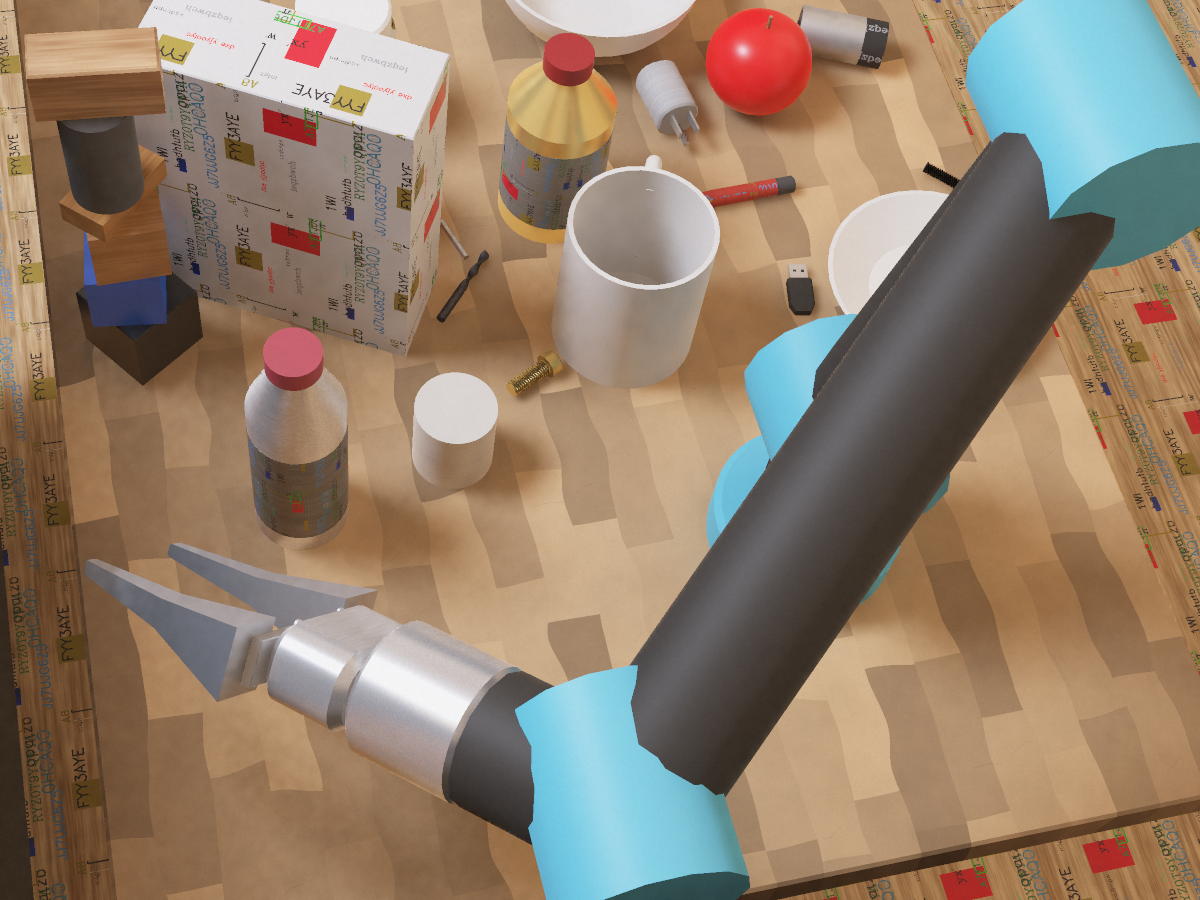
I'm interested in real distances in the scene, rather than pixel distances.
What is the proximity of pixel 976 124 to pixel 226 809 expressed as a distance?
1.557m

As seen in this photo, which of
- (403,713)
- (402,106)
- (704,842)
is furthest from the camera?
(402,106)

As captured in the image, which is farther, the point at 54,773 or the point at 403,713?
the point at 54,773

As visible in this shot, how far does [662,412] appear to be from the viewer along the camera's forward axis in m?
1.128

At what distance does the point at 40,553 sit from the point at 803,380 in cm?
109.7

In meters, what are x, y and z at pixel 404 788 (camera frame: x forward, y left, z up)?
(0.988, 0.105, -0.182)

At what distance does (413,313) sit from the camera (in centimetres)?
110.8

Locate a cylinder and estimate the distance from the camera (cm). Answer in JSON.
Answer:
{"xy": [454, 430], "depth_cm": 104.3}

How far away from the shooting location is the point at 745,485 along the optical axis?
1.067 m

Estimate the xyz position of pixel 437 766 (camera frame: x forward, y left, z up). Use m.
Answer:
(0.796, 0.071, -0.137)

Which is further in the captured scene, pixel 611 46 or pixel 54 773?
pixel 54 773

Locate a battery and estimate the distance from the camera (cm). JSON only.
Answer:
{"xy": [844, 36], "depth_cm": 126.6}

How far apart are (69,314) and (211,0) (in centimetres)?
23.7

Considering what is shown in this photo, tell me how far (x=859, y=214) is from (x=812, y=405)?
17.06 inches

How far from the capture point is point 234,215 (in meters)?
1.049

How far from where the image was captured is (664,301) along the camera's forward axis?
1057 mm

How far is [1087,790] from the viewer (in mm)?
1032

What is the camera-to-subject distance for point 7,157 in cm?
206.4

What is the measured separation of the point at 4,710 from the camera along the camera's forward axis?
1647mm
